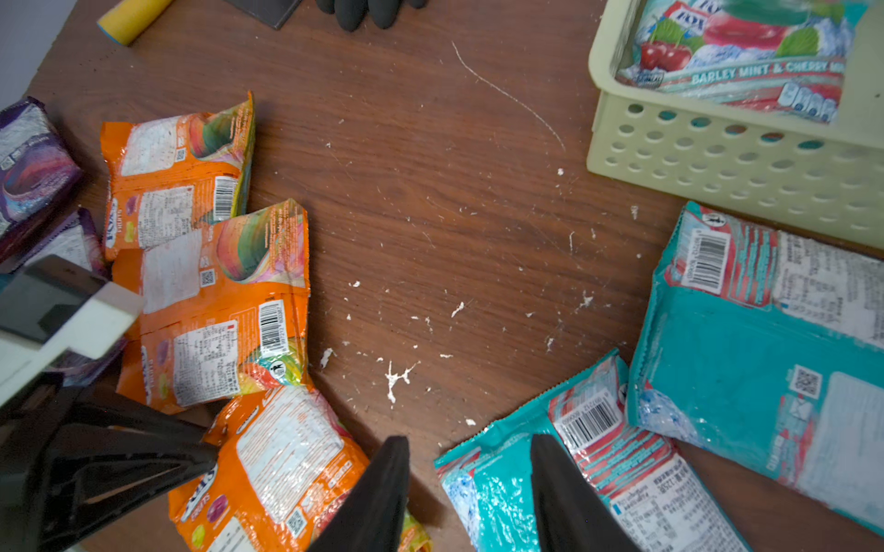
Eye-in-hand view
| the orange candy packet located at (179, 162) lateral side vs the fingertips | left |
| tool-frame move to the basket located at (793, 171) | right by 6.8 inches, then up by 2.5 inches, then forward by 4.1 inches |
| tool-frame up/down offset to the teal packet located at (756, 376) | down by 1.0 inches |
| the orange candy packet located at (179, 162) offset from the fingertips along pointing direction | 9.7 inches |
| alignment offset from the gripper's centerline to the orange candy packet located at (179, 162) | left by 10.5 inches, then up by 1.9 inches |
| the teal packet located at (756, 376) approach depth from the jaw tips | 2.4 inches |
